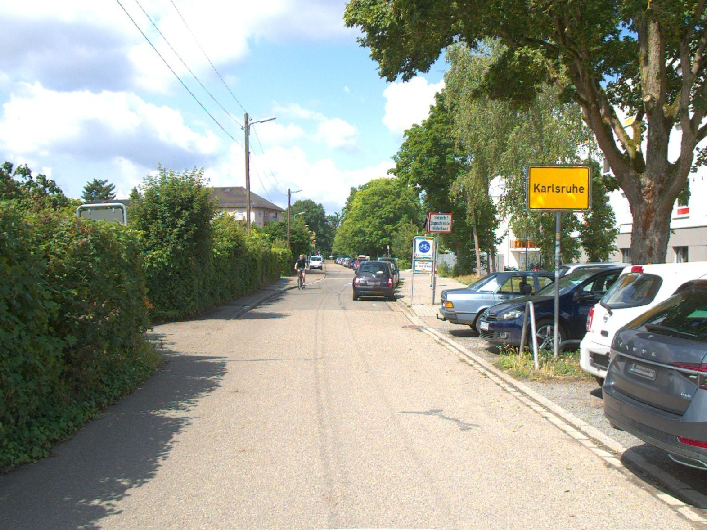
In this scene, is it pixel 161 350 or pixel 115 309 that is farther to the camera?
pixel 161 350

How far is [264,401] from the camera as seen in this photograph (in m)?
7.91

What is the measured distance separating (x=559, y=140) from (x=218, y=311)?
39.0 feet

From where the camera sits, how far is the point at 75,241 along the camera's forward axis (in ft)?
21.8

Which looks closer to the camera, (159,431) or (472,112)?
(159,431)

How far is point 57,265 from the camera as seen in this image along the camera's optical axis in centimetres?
664

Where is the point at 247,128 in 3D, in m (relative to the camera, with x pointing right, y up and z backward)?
(-4.63, 5.70, -31.77)

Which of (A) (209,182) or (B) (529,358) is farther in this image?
(A) (209,182)

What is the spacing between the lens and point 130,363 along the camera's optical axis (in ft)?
29.8

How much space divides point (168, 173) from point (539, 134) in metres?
12.5

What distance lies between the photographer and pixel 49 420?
6.12 meters

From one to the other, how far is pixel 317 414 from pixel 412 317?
13073 mm

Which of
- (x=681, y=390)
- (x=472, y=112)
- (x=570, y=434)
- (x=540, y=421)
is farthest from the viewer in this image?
(x=472, y=112)

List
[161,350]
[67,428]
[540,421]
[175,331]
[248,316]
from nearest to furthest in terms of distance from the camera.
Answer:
[67,428], [540,421], [161,350], [175,331], [248,316]

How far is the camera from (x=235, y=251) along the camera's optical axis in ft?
81.3

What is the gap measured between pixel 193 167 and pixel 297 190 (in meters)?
50.8

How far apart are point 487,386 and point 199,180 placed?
11049 mm

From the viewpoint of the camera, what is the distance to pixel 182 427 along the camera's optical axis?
6.59m

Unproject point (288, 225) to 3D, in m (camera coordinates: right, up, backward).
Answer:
(-6.16, 3.54, -68.59)

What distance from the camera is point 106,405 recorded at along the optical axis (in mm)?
7323

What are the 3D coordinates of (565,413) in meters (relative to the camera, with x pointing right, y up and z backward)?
(2.23, -1.49, -7.67)

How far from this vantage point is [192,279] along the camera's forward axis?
724 inches

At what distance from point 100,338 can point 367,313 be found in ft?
45.4
